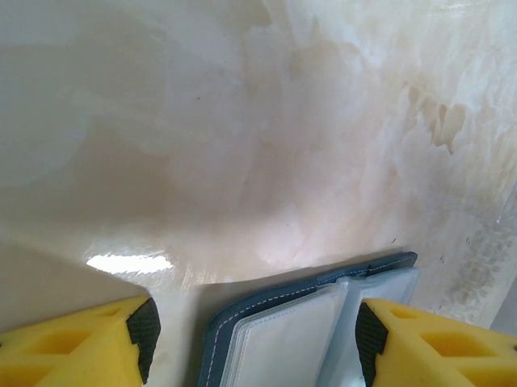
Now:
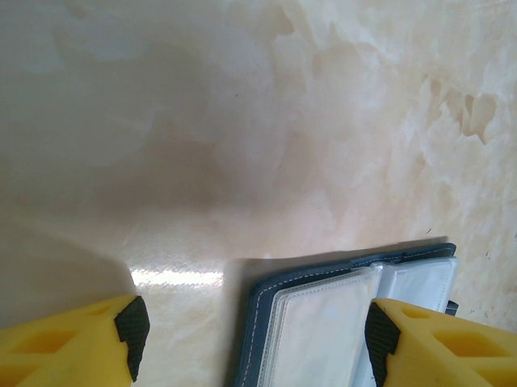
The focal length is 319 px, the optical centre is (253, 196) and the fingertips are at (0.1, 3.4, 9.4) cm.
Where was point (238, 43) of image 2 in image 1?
[203, 34]
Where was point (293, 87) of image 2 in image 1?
[266, 90]
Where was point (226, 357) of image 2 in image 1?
out of view
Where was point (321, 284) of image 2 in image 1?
[286, 307]
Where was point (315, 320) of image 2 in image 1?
[278, 347]
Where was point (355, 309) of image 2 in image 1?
[319, 331]
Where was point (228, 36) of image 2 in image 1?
[190, 24]
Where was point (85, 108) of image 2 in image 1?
out of view
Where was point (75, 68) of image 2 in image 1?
out of view
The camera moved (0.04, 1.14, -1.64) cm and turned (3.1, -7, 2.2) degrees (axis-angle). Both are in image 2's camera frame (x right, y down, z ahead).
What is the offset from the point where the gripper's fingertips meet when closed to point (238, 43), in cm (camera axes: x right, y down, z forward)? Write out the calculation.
In image 1: (203, 34)
Lens distortion: small
Without the rotation = (203, 34) rotated by (-3.1, 7, -2.2) degrees = (238, 58)
Shift in y = 58 - 43 = 15 px
Pixels from centre = 58 - 196 = -138 px
Depth = (focal length * move down - pixels from centre * move ahead) / shift = (319 * 1.14 - (-138) * (-1.64)) / 15 = (363.66 - 226.32) / 15 = 137.34 / 15 = 9.2 cm
Right of the camera = (x - centre x) * depth / focal length = (238 - 253) * 9.2 / 319 = -0.4 cm
Down from the camera = (y - centre y) * depth / focal length = (43 - 196) * 9.2 / 319 = -4.4 cm
From the fingertips = (right, down, depth) - fingertips = (-0.4, -4.4, 9.2) - (0.1, 3.4, 9.4) = (-0.5, -7.8, -0.2) cm
If I closed now, would that point be between the fingertips? no
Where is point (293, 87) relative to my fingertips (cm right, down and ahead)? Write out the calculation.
In image 1: (266, 90)
Lens distortion: small
Without the rotation = (266, 90) rotated by (-3.1, 7, -2.2) degrees = (301, 107)
Shift in y = 107 - 87 = 20 px
Pixels from centre = 107 - 196 = -89 px
Depth = (focal length * move down - pixels from centre * move ahead) / shift = (319 * 1.14 - (-89) * (-1.64)) / 20 = (363.66 - 145.96) / 20 = 217.7 / 20 = 10.9 cm
Right of the camera = (x - centre x) * depth / focal length = (293 - 253) * 10.9 / 319 = 1.4 cm
Down from the camera = (y - centre y) * depth / focal length = (87 - 196) * 10.9 / 319 = -3.7 cm
From the fingertips = (right, down, depth) - fingertips = (1.4, -3.7, 10.9) - (0.1, 3.4, 9.4) = (1.3, -7.1, 1.5) cm
If I closed now, would that point be between the fingertips? no
